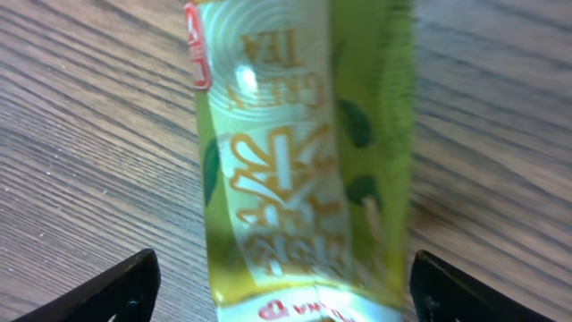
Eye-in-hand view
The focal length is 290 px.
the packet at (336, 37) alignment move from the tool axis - right by 1 inch, up by 3 inches
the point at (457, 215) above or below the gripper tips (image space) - above
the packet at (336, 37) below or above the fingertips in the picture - above
